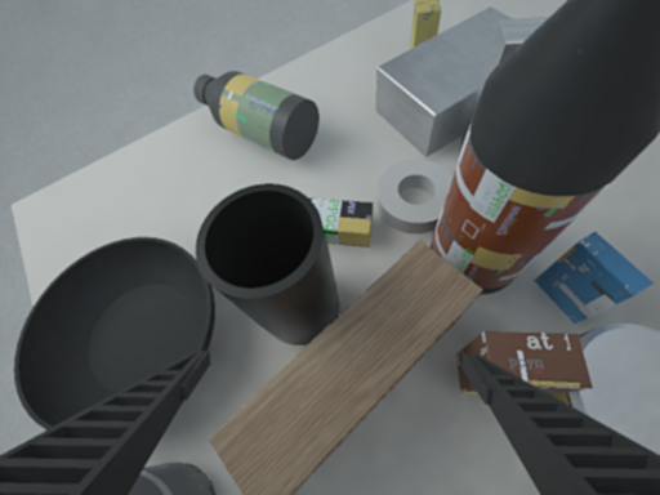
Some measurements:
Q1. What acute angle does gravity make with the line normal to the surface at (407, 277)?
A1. 0°

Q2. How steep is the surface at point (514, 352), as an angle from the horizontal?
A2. 0°

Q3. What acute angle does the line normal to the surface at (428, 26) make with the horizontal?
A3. 0°

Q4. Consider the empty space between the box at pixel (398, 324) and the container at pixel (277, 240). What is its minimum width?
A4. 1.1 centimetres

